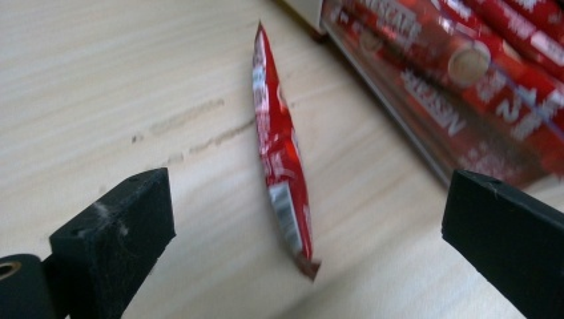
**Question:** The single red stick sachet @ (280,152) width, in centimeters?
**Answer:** Approximately 1.9 cm.

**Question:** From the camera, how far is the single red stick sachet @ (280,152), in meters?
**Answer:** The single red stick sachet @ (280,152) sits about 0.142 m away.

